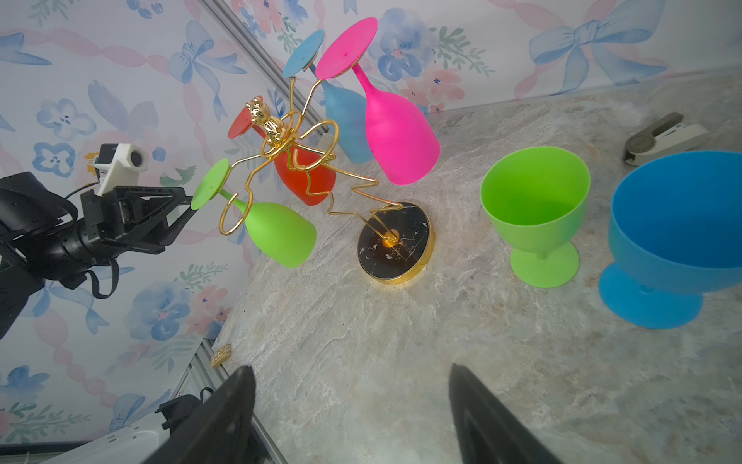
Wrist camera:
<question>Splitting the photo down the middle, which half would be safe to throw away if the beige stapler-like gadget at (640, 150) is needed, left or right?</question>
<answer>Left.</answer>
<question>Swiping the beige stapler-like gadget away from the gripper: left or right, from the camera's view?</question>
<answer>Right.</answer>
